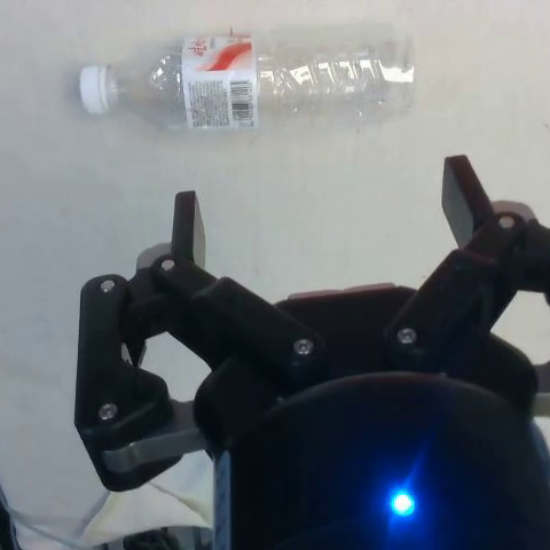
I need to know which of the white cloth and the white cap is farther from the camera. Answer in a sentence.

Of the white cloth and the white cap, the more distant from the viewpoint is the white cloth.

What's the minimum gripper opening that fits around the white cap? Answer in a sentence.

For the white cap, the width is 2.6 centimeters.

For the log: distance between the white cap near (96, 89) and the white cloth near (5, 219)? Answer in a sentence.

A straight line from the white cap to the white cloth would be 17.1 centimeters long.

